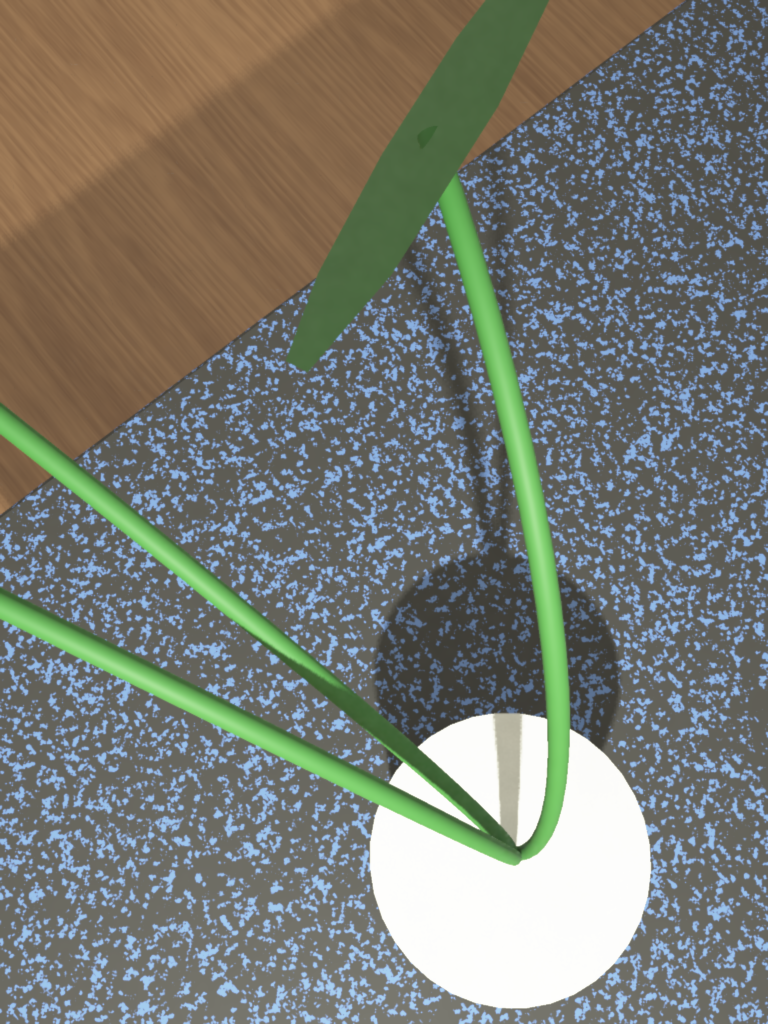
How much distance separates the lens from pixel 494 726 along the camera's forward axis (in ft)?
1.04

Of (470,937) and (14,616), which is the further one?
(470,937)

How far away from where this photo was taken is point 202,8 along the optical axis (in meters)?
1.17

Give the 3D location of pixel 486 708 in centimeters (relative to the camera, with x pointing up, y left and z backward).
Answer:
(-7.3, -3.8, -39.0)

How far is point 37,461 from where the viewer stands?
16.5cm

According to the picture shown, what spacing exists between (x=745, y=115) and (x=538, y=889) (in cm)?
33.7

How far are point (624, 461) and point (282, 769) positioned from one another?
177 millimetres

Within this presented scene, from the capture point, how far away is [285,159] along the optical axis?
112.8 cm

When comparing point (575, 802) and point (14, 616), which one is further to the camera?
point (575, 802)

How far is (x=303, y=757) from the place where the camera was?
0.17 metres

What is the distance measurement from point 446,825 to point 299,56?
1123 millimetres

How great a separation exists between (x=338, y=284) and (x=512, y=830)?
0.21 meters

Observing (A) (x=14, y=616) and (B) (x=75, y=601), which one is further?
(B) (x=75, y=601)

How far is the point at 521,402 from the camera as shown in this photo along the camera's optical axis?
0.15 meters

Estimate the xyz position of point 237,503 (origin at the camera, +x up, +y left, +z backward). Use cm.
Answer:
(0.3, 5.7, -40.8)

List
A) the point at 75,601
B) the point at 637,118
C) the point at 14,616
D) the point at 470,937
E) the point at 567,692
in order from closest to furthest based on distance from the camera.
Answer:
the point at 14,616 < the point at 567,692 < the point at 470,937 < the point at 75,601 < the point at 637,118

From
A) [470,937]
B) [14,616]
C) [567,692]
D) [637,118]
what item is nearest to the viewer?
[14,616]

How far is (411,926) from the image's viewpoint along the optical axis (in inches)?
11.89

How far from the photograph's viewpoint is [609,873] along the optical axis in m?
0.31

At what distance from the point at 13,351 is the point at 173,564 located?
97.7 cm

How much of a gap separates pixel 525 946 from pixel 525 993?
0.041 feet

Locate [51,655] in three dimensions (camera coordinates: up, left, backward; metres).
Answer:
(-0.053, 0.124, -0.392)

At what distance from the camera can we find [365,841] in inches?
14.88
